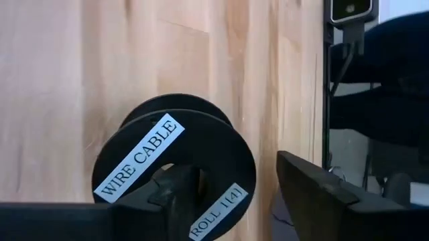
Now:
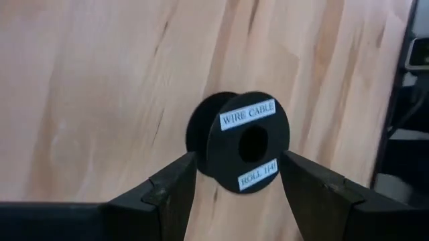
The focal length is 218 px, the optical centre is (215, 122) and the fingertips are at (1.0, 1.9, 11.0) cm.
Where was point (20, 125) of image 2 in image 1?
out of view
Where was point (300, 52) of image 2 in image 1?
[208, 29]
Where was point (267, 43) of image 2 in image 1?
[159, 24]
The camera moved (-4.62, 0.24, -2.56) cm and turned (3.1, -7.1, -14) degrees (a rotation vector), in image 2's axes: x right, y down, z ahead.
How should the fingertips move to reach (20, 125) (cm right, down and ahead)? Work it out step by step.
Same point in image 1: out of view, so can't triangulate
Estimated depth ≈ 10.9 cm
Right of the camera ≈ -9.9 cm
Down from the camera ≈ 0.2 cm
Offset = (right, down, depth) - fingertips = (-9.9, 0.2, 10.9) - (1.0, 1.9, 11.0) = (-10.9, -1.7, -0.1) cm
If I closed now, would that point be between the fingertips? no
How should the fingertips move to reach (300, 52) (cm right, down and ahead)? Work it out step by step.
Same point in image 1: (208, 29)
Lens distortion: small
Without the rotation = (208, 29) rotated by (-3.1, 7.1, 14) degrees = (256, 46)
Disparity in x = 256 - 300 = -44 px
Pixels from centre = 256 - 215 = 41 px
Depth = (focal length * move right - pixels from centre * move ahead) / disparity = (218 * (-4.62) - 41 * (-2.56)) / (-44) = (-1007.16 - (-104.96)) / (-44) = -902.2 / (-44) = 20.5 cm
Right of the camera = (x - centre x) * depth / focal length = (300 - 215) * 20.5 / 218 = 8.0 cm
Down from the camera = (y - centre y) * depth / focal length = (52 - 122) * 20.5 / 218 = -6.6 cm
Offset = (right, down, depth) - fingertips = (8.0, -6.6, 20.5) - (1.0, 1.9, 11.0) = (7.0, -8.5, 9.5) cm
If I closed now, would that point be between the fingertips? no
